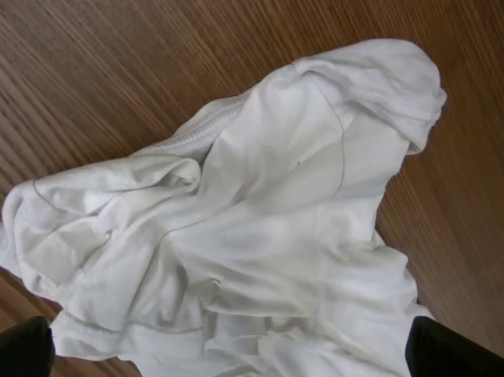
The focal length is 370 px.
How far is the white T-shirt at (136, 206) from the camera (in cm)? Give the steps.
Actual size ≈ 22.3 cm
Edge pixels: (8, 196), (372, 227)
Size in pixels = √((372 - 8)² + (227 - 196)²) = 365 px
Depth = focal length · actual size / size in pixels = 370 · 22.3 / 365 = 22.6 cm
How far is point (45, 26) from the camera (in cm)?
18.3
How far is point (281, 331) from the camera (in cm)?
26.4
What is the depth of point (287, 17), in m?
0.203
